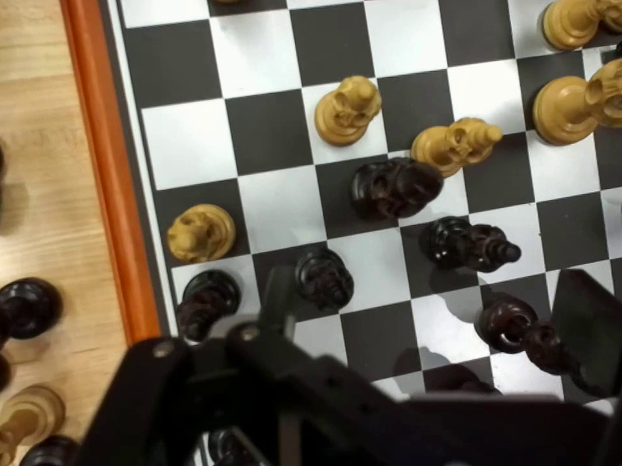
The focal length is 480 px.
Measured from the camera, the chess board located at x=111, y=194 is nine inches away.
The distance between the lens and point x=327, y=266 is nine inches.
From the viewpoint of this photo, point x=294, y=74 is nine inches away.
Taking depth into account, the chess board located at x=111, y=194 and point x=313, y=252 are four inches apart.
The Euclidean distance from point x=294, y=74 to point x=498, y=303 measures six inches.
